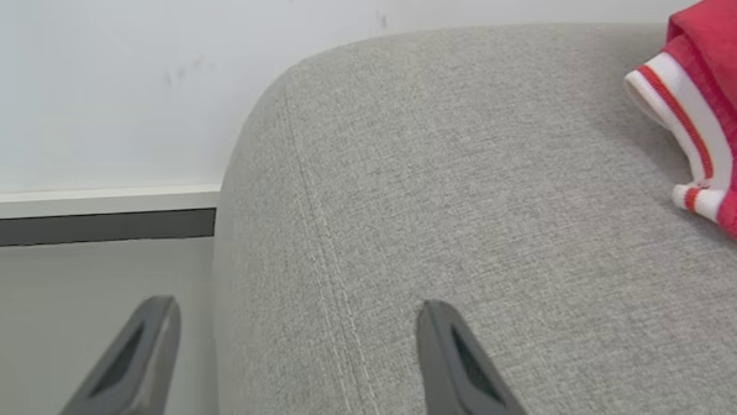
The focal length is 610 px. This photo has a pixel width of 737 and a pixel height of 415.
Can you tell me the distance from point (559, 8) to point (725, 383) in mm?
560

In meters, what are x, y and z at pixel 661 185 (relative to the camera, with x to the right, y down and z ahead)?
(0.102, -0.007, 0.223)

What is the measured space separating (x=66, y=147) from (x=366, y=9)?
1.120 feet

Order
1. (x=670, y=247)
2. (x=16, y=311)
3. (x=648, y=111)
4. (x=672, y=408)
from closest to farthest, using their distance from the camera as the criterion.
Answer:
(x=672, y=408) < (x=670, y=247) < (x=648, y=111) < (x=16, y=311)

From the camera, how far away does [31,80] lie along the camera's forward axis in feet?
1.86

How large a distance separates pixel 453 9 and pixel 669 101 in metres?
0.43

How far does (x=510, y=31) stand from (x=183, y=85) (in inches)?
14.46

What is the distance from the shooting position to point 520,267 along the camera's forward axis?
0.20m

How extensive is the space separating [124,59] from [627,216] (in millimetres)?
513

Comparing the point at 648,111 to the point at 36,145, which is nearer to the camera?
the point at 648,111

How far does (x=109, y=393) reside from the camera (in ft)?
0.26

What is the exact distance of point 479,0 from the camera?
2.075 feet

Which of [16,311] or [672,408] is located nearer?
[672,408]

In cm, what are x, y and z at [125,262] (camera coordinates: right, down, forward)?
(-28.8, 6.3, 67.5)

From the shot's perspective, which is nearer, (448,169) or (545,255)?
(545,255)

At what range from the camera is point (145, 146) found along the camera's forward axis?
2.089 feet

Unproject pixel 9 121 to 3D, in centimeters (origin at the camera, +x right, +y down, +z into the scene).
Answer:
(-36.7, -8.9, 58.4)

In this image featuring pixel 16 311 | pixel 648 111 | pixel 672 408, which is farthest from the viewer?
pixel 16 311

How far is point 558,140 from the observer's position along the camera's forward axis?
25.0 centimetres

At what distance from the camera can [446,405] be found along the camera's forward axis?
0.08 metres

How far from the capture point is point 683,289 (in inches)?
7.25

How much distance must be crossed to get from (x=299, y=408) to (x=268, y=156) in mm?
147

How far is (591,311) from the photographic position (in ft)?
0.59
